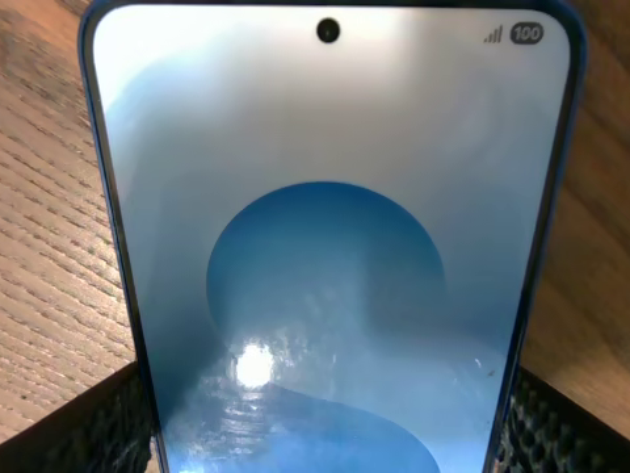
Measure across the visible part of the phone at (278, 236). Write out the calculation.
Actual span ≈ 7.3 cm
Edges: (114, 236), (544, 236)
Apparent span = 544 - 114 = 430 px
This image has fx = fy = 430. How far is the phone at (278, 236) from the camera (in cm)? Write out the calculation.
Depth = focal length × actual span / apparent span = 430 × 7.3 / 430 = 7.3 cm
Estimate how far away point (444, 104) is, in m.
0.064
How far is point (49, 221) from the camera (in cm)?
8.2
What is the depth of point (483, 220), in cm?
7.0
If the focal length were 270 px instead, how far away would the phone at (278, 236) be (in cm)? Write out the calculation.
Depth = focal length × actual span / apparent span = 270 × 7.3 / 430 = 4.6 cm
